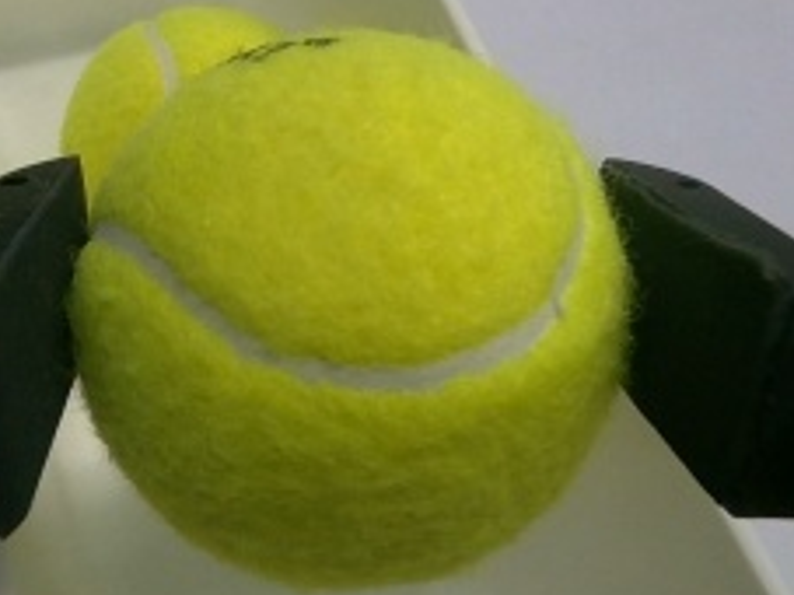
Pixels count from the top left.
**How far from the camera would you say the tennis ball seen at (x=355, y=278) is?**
62mm.

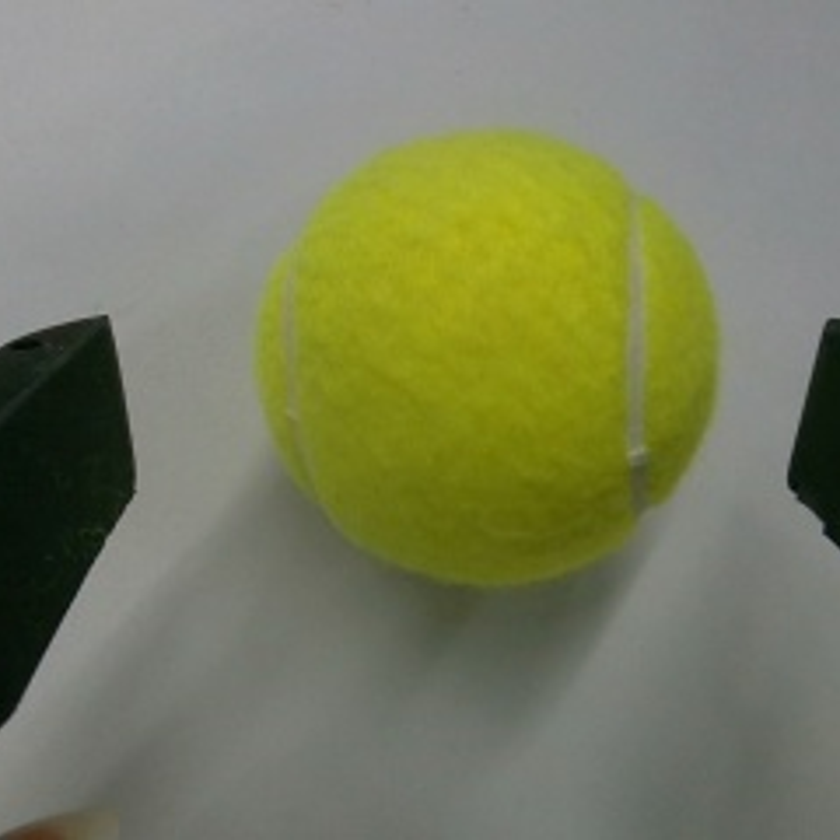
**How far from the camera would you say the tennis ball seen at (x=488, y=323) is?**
83mm.

